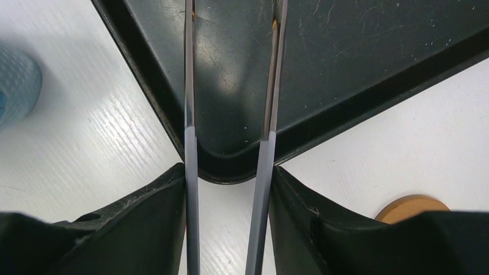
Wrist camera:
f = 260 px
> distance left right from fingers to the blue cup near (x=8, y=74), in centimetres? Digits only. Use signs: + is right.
-12.1
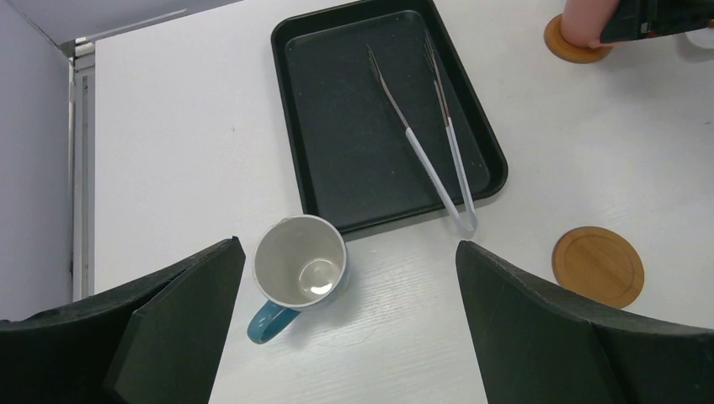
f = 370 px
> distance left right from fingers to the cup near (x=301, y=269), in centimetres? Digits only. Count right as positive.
-6.5
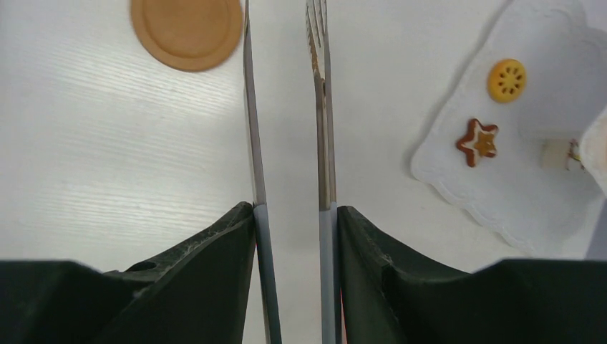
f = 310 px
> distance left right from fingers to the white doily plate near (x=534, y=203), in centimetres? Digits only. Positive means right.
28.2
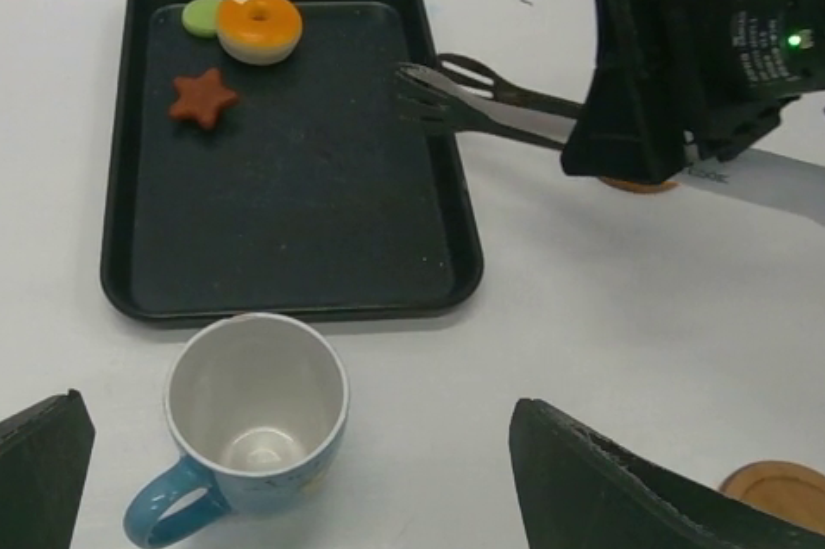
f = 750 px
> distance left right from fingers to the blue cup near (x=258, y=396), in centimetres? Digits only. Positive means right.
-3.3
